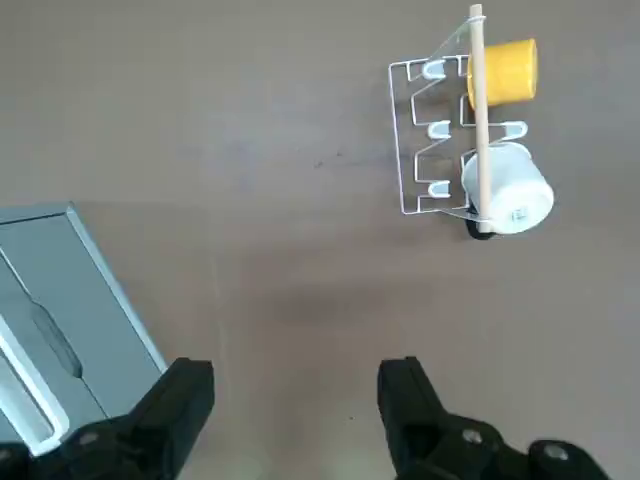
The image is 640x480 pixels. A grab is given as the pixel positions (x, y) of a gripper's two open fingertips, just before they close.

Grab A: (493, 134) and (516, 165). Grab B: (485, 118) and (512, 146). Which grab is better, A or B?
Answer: B

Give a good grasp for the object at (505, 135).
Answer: [[500, 149], [502, 116]]

